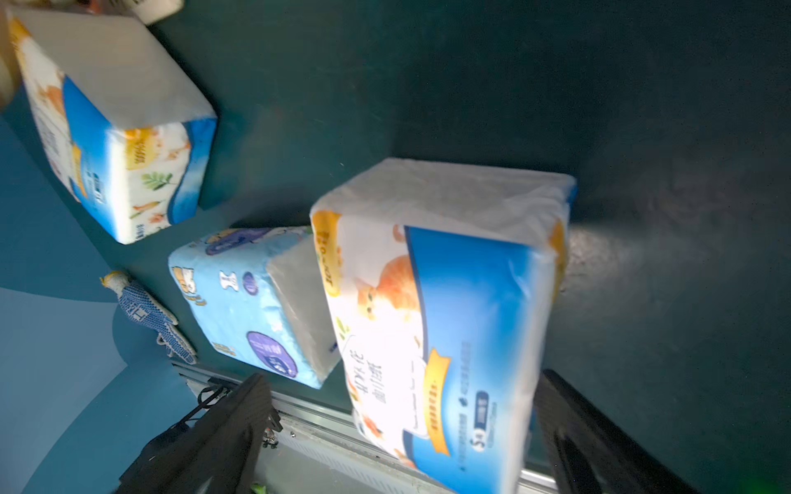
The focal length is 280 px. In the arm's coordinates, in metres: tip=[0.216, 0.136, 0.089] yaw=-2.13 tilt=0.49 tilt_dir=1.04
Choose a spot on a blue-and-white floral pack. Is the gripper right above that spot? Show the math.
Blue-and-white floral pack: at (125, 117)
Spot straight below the gripper: (414, 360)
Gap right in the image ~ -0.192 m
Gap up in the image ~ 0.071 m
Image right, in the arm's axes = (cos(yaw), sin(yaw)) = (cos(-2.13), sin(-2.13)) = (-0.531, -0.848)
Image up, in the arm's axes = (-sin(yaw), cos(yaw)) = (0.848, -0.531)
Move = gap right * image right + gap up * image up = -0.192 * (-0.531, -0.848) + 0.071 * (0.848, -0.531) = (0.162, 0.125) m
Goal = tip + move = (0.216, 0.136) + (0.162, 0.125) = (0.378, 0.261) m
Distance to move = sqrt(0.162**2 + 0.125**2) = 0.205 m
Lined up (within 0.02 m)? 0.205 >= 0.02, so no
